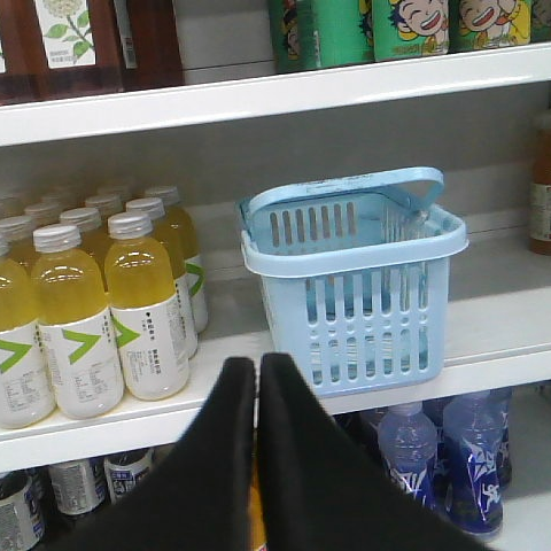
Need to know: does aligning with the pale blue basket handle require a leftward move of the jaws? no
